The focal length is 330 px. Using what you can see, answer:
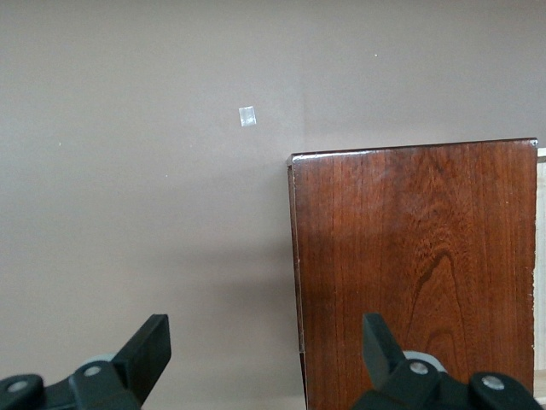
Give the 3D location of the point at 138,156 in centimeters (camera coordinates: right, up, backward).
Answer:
(-22.7, 8.6, -54.7)

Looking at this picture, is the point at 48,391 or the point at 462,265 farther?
the point at 462,265

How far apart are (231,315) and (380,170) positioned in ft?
1.228

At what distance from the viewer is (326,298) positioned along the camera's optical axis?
1.168 feet

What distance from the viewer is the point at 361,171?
342 mm

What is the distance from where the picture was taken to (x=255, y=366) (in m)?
0.587

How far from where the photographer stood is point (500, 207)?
347 mm

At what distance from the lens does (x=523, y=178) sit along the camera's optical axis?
1.127 ft

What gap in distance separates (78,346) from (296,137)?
52.8 cm

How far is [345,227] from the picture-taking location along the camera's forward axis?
1.141 ft

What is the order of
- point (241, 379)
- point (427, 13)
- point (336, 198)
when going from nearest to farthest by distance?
point (336, 198)
point (427, 13)
point (241, 379)

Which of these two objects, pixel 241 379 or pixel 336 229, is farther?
pixel 241 379

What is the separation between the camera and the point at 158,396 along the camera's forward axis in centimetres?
59.2

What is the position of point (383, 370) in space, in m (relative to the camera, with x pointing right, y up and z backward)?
(0.038, -0.058, -0.117)

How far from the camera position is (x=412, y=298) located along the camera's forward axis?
1.171 ft

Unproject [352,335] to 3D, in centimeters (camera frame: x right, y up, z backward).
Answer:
(8.4, -13.8, -36.1)

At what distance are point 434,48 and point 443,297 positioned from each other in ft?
1.318

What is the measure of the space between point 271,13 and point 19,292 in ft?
2.089

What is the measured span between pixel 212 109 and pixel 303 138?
0.156m

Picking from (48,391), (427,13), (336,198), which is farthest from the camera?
(427,13)

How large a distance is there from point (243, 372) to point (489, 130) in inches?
23.30

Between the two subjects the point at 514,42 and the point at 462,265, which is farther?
the point at 514,42

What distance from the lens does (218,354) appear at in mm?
584
